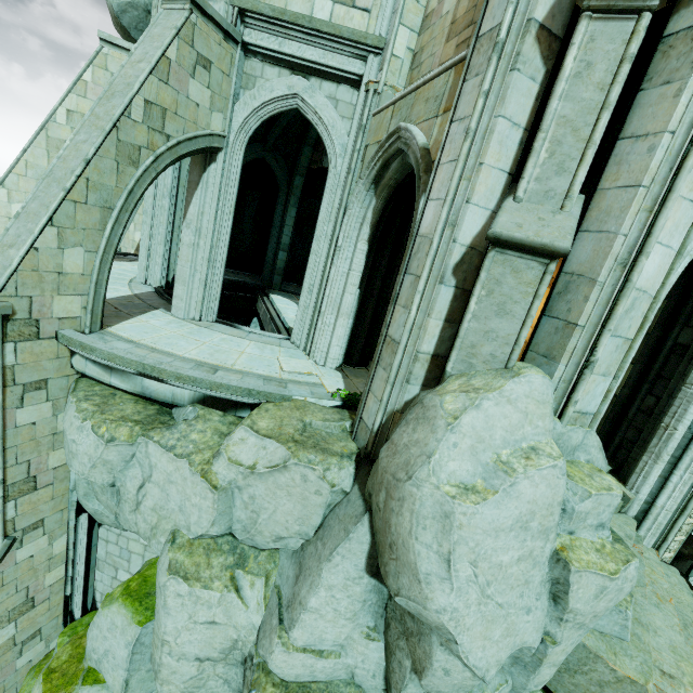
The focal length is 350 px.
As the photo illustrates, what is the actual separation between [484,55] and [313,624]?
733 cm

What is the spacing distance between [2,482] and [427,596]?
7760 mm

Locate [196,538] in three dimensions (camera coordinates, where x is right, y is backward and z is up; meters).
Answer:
(-2.34, -5.40, -2.99)

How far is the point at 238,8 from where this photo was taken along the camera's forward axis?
7258 mm

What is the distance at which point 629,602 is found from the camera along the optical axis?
13.5 feet

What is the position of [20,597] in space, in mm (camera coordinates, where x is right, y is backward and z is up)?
(-7107, -7543, -5457)

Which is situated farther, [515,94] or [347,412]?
[347,412]

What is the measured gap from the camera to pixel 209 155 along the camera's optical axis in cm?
812

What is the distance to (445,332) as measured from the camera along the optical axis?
4.77 meters

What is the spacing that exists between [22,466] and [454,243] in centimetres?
871

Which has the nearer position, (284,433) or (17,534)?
(284,433)

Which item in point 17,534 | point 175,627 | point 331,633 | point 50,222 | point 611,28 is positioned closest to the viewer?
point 611,28

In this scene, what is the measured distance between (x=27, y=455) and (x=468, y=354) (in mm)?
8257

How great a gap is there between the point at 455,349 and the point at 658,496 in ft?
17.4

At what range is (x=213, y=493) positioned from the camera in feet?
16.9

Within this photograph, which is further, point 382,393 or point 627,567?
point 382,393

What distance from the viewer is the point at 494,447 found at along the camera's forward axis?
354 cm

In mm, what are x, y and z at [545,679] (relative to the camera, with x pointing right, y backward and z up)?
(2154, -3756, -3609)

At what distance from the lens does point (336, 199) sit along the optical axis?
8234 millimetres

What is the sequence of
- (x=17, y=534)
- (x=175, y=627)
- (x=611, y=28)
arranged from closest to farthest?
(x=611, y=28)
(x=175, y=627)
(x=17, y=534)

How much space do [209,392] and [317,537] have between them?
3126mm

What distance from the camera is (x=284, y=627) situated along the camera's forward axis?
4656mm

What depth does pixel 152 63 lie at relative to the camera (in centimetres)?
622
